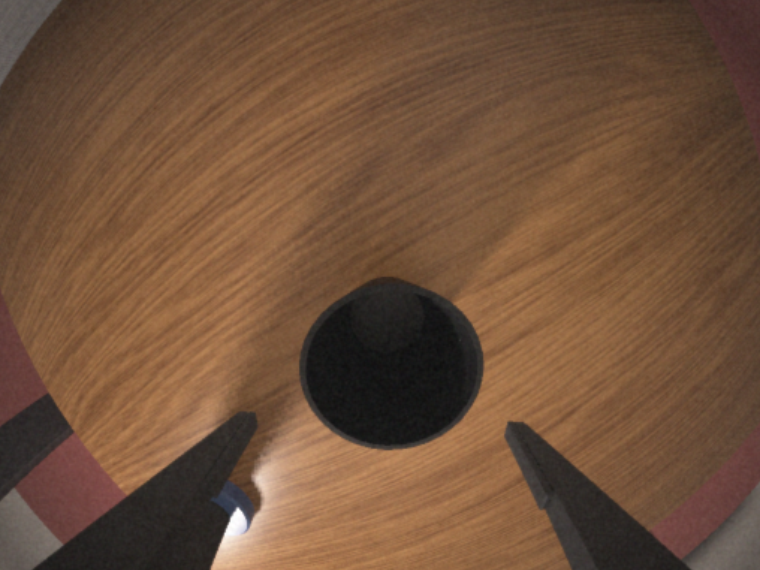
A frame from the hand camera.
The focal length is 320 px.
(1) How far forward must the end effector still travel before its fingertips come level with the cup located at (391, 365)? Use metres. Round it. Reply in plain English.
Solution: Only counting the approach direction, the cup located at (391, 365) is forward of the fingertip plane by 0.13 m.
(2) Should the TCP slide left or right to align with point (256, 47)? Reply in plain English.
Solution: To line up with point (256, 47), the gripper must shift left.
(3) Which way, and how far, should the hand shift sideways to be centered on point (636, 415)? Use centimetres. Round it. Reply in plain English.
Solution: The side-to-side move that centers the gripper on point (636, 415) is 27 cm right.
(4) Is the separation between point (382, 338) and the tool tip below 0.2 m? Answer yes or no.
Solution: yes
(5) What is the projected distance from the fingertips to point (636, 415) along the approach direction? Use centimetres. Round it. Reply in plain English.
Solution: Projected onto the approach axis, the distance from the fingertips to point (636, 415) comes to 16 cm.
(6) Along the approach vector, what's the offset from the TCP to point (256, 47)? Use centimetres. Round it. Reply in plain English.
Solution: The along-axis distance from the fingertips to point (256, 47) works out to 15 cm.
